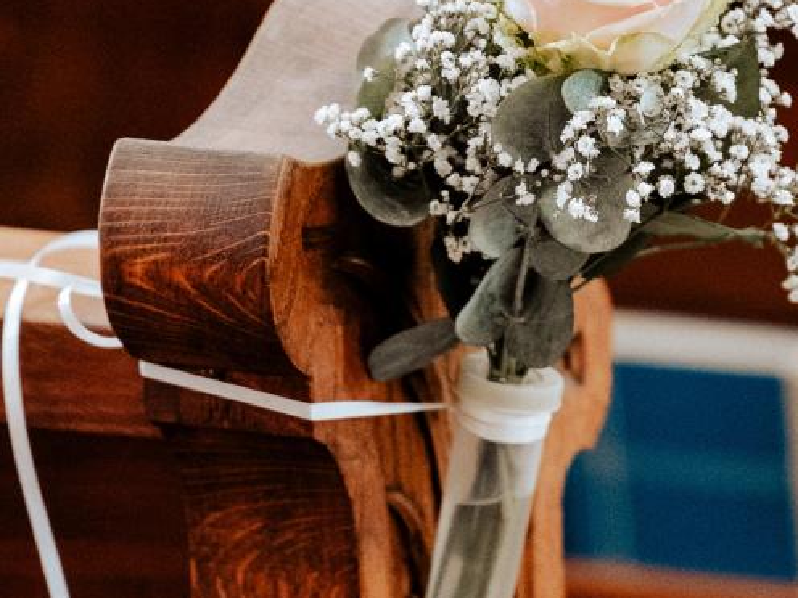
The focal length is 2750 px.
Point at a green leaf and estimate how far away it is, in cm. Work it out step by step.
Position in the image: (699, 230)
Opposite edges: (645, 225), (765, 237)
Apparent size = sqrt((765 - 645)^2 + (237 - 225)^2) = 121 px
True size: about 2.7 cm
Distance = focal length * true size / apparent size = 2750 * 2.7 / 121 = 61.4 cm
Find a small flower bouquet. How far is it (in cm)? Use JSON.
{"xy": [575, 163], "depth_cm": 57.7}
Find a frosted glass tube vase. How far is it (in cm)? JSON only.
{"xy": [481, 529], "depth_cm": 64.9}
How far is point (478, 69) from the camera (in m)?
0.594
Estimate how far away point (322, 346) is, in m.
0.598
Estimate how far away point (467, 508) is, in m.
0.647
